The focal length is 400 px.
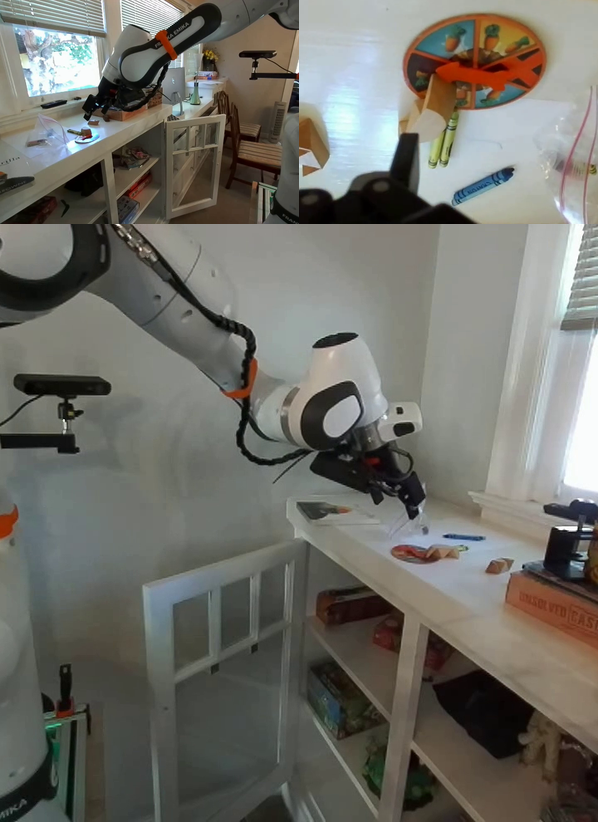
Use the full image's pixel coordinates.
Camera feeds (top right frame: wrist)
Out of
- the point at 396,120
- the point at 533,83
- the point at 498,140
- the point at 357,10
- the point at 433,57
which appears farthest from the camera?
the point at 498,140

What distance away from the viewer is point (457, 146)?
358 mm

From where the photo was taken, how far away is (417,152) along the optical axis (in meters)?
0.145

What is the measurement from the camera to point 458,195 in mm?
440

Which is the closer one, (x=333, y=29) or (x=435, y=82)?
(x=333, y=29)

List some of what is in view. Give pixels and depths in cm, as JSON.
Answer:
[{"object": "blue crayon", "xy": [482, 186], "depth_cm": 41.9}, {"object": "round spinner disc", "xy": [499, 35], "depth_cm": 24.2}, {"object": "block", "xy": [443, 99], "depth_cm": 26.9}]

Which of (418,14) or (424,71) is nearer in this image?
(418,14)

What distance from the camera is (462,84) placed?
0.916ft

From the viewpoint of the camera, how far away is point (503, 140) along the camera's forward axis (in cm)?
35.4

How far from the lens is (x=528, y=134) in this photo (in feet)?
1.145

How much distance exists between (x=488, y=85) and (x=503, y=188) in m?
0.199

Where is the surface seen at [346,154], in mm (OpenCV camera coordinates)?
(-92, 38, 359)

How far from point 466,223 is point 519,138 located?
26.9 cm

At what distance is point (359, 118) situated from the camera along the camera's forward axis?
1.029 ft

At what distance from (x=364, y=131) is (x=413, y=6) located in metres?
0.140

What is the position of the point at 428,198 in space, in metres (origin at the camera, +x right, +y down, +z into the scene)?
(-0.023, 0.099, 0.454)

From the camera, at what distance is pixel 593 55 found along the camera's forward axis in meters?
0.265

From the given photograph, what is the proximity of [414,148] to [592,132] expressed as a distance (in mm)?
245
